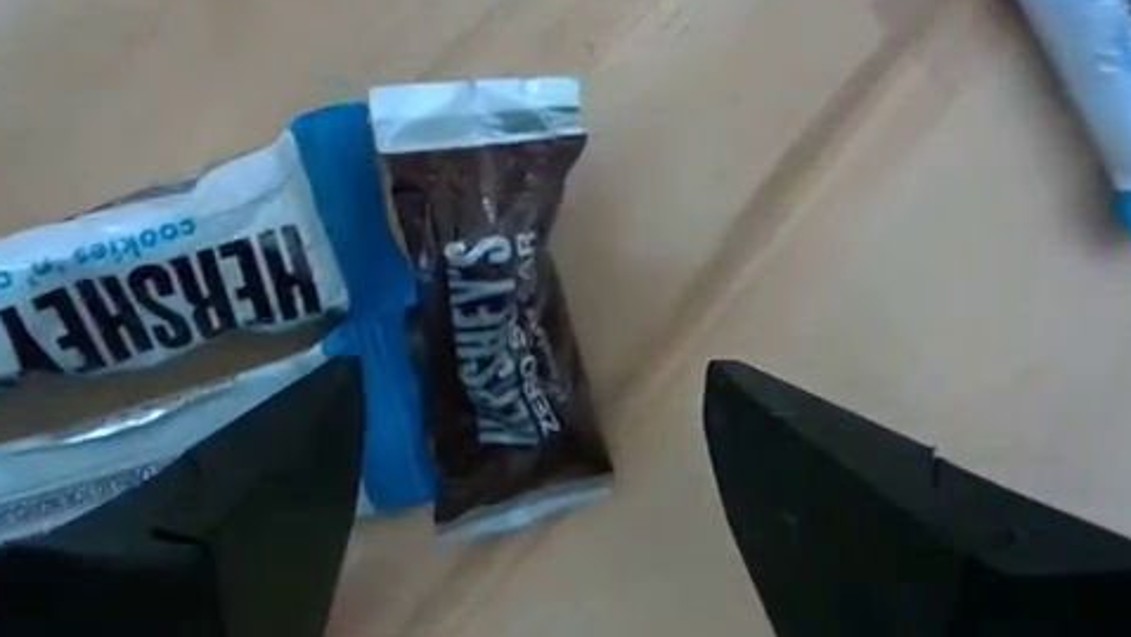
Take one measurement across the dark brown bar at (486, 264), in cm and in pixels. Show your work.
Actual size ~ 7.3 cm
Endpoints: (473, 81), (507, 529)
Apparent size = sqrt((507 - 473)**2 + (529 - 81)**2) = 449 px
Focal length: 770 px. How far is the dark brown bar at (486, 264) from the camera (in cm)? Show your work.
Depth = focal length * actual size / apparent size = 770 * 7.3 / 449 = 12.5 cm
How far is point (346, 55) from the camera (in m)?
0.122
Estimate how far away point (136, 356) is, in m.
0.115
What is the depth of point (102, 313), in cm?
11.0
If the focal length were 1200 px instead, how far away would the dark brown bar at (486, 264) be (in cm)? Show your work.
Depth = focal length * actual size / apparent size = 1200 * 7.3 / 449 = 19.5 cm
